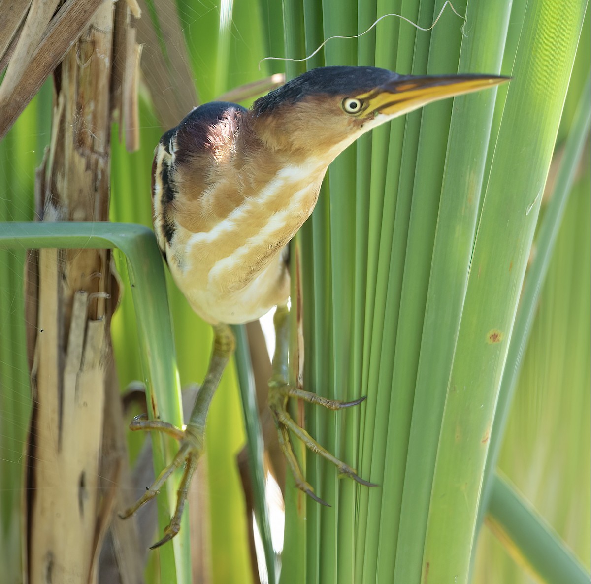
- depth of the bird at column 256, row 222: 0.310m
